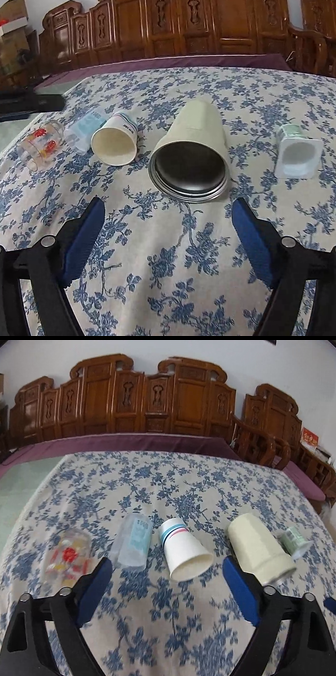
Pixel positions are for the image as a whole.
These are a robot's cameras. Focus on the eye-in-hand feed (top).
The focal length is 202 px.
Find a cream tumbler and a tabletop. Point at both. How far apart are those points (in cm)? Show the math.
Cream tumbler: pixel (192, 154), depth ~ 23.5 cm
Tabletop: pixel (333, 223), depth ~ 17.3 cm
Difference across the image ~ 19.5 cm
Depth difference = 23.5 - 17.3 = 6.2 cm
Straight-line distance = sqrt(difference across the image**2 + depth difference**2) = sqrt(19.5**2 + 6.2**2) = 20.5 cm
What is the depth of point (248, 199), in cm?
23.3
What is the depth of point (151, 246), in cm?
20.6
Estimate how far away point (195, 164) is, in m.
0.24
